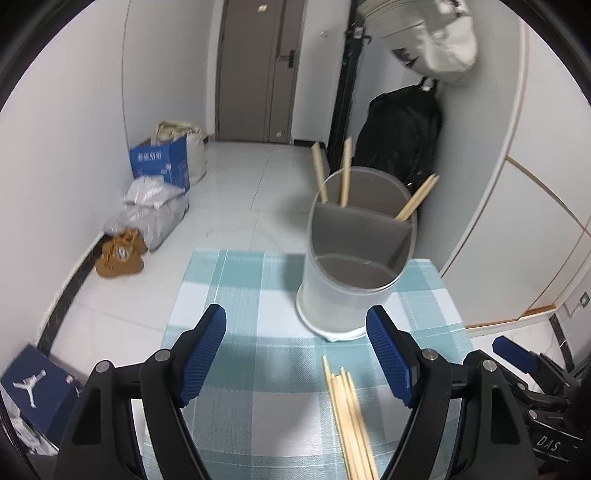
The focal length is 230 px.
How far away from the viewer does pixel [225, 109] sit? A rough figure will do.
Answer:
Estimated at 203 cm.
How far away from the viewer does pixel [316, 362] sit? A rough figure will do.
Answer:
Estimated at 24 cm.
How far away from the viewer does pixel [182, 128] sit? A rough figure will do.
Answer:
Estimated at 118 cm.
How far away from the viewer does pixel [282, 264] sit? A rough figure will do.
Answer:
Estimated at 36 cm.
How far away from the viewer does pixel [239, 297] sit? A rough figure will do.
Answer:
Estimated at 30 cm.
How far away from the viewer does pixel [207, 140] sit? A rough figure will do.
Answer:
Estimated at 218 cm.
